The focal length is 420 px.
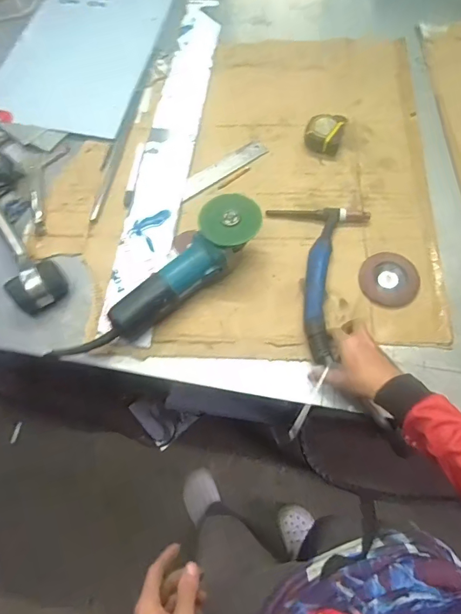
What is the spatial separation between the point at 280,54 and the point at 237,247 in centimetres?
51.3

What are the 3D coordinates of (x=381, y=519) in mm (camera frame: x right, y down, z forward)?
(455, 640, 1260)

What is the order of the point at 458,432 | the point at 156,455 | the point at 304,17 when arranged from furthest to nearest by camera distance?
the point at 156,455, the point at 304,17, the point at 458,432

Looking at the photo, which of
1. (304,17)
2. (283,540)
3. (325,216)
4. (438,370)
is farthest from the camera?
(283,540)

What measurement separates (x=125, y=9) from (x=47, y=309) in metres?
0.756

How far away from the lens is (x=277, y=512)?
4.101 ft

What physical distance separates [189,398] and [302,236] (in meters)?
0.820

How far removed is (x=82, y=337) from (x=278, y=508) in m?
0.879

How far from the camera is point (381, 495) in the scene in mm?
1279

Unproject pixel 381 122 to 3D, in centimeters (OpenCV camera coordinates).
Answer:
(29.4, -35.9, 81.4)

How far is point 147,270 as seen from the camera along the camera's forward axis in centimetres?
72.4

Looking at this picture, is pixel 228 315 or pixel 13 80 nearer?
pixel 228 315

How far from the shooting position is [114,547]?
4.389 ft

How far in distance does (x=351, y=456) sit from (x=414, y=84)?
1.015 meters

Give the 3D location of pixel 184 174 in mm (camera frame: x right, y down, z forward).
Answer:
(-87, -249, 787)

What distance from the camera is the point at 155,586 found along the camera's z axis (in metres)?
0.459

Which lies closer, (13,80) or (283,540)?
(13,80)

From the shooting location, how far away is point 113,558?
132.7cm

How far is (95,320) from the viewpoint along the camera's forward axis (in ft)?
2.314

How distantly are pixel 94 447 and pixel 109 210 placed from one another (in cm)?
93.5

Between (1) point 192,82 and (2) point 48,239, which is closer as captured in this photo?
(2) point 48,239

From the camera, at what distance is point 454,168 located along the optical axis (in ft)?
2.571

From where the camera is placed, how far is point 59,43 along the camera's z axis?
37.52 inches
